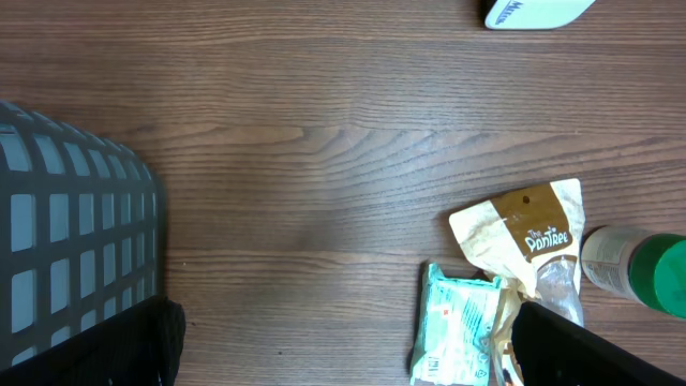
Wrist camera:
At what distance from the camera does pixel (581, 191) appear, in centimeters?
35.6 cm from the camera.

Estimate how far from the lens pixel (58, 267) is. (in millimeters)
It's 177 mm away.

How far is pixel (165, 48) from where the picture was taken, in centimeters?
Pixel (165, 48) sits about 33.8 cm away.

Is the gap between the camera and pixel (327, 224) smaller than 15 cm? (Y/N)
N

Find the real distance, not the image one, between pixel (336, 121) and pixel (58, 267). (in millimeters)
approx 244 mm

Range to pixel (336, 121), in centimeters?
Maybe 34.5 cm.

